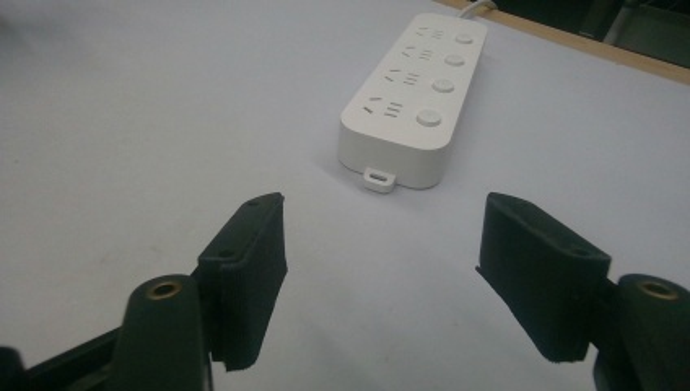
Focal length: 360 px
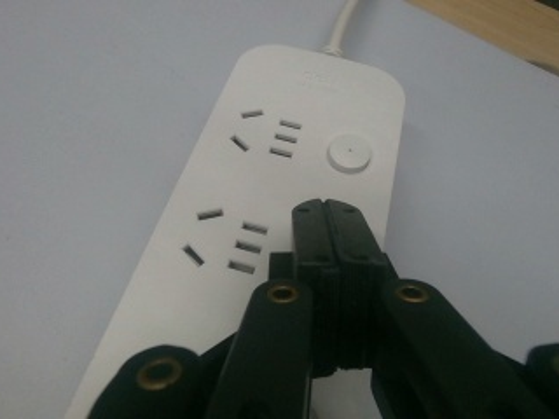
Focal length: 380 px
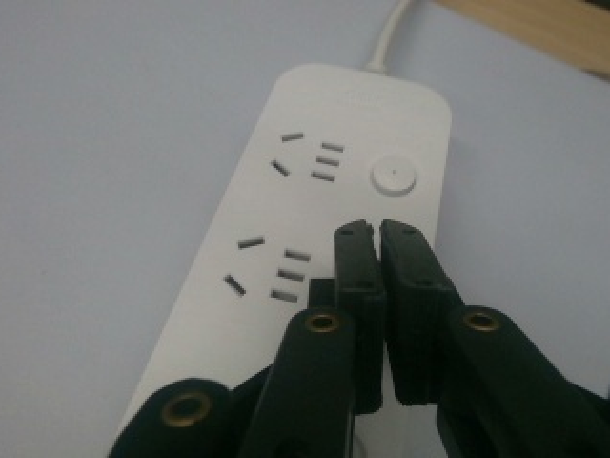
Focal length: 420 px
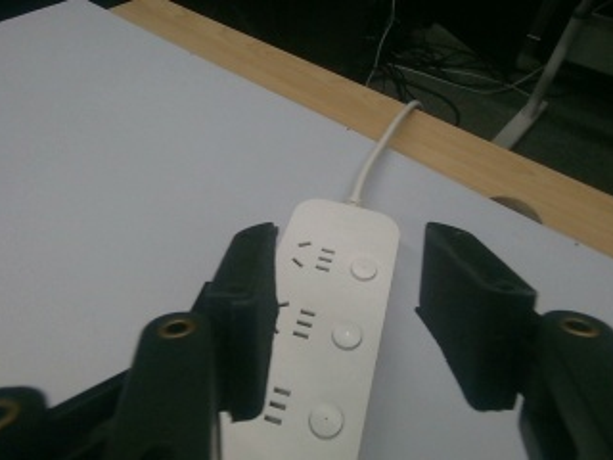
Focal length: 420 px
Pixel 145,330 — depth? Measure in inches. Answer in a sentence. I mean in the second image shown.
That's 3.9 inches.
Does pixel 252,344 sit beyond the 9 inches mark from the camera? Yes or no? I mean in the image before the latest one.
no
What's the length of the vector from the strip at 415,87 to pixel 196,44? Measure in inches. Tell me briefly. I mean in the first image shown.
About 9.0 inches, straight-line.
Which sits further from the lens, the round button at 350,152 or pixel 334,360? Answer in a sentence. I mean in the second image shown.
That would be the round button at 350,152.
